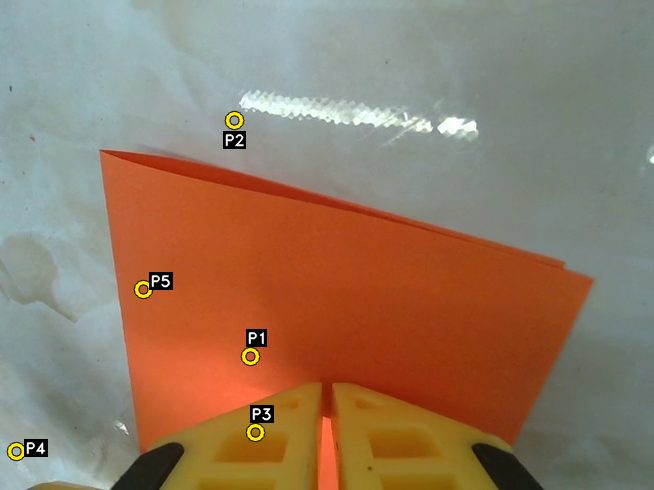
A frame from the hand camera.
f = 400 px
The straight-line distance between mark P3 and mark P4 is 182 mm.
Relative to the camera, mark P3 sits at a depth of 70 mm.
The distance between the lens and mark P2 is 78 mm.
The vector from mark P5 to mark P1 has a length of 35 mm.
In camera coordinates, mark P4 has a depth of 182 mm.
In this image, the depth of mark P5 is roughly 106 mm.
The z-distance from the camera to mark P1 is 98 mm.
